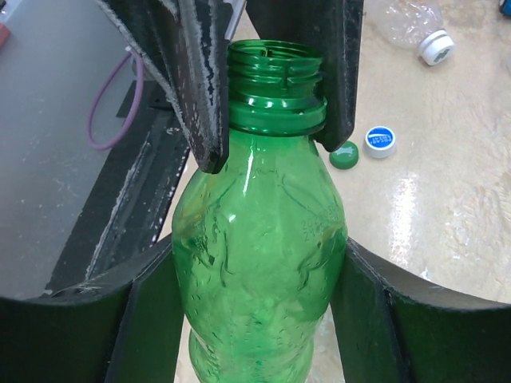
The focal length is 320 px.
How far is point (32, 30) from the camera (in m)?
0.586
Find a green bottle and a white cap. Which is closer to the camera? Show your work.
Green bottle: pixel (259, 233), depth ≈ 8.9 cm
White cap: pixel (437, 47), depth ≈ 33.1 cm
Depths: 8.9 < 33.1
Answer: green bottle
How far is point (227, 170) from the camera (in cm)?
9.0
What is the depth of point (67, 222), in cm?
37.7
